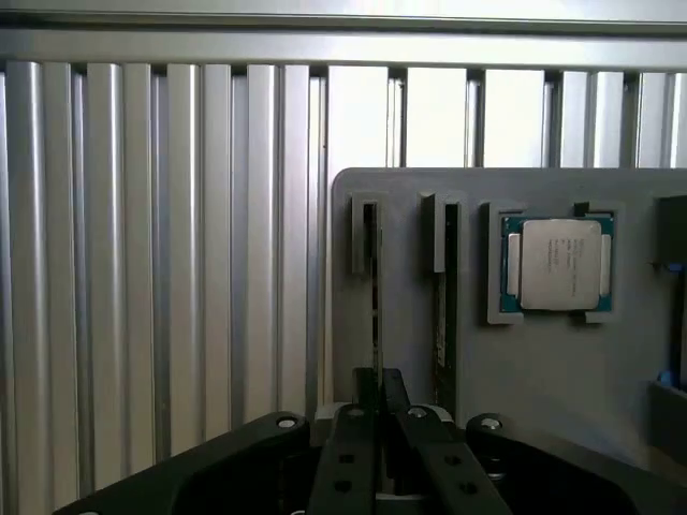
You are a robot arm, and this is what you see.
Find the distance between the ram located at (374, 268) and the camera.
Approx. 0.197 m.
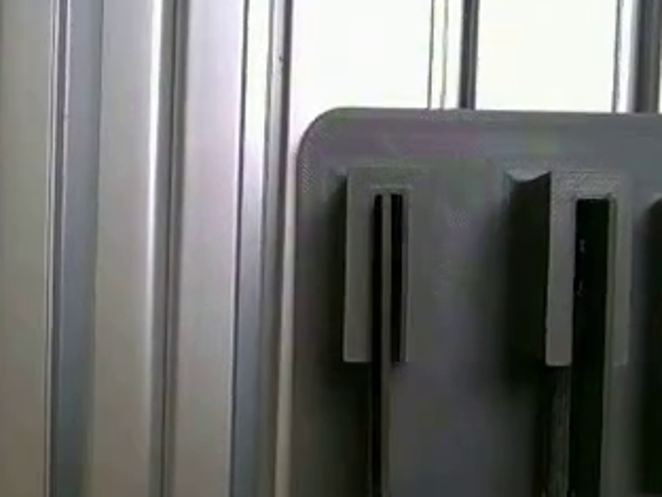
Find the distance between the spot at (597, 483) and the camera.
Approx. 0.145 m.
